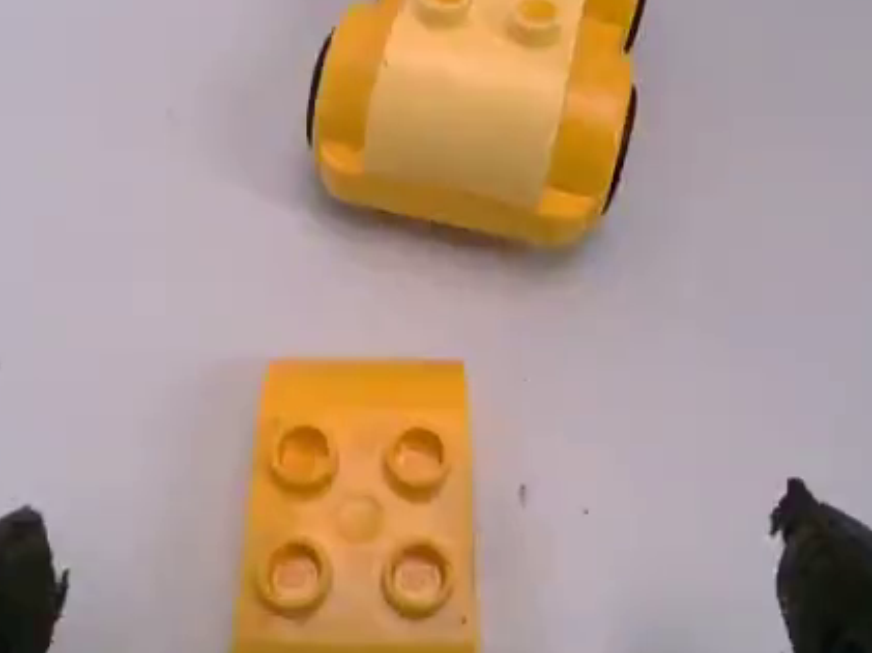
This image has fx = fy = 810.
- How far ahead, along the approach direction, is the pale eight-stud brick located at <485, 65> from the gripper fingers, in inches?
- about 2.8 in
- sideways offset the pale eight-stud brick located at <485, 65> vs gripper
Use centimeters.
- right: 1.2 cm
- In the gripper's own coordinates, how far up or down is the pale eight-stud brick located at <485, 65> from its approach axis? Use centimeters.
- up: 4.1 cm
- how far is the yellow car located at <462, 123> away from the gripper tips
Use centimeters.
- about 7.3 cm
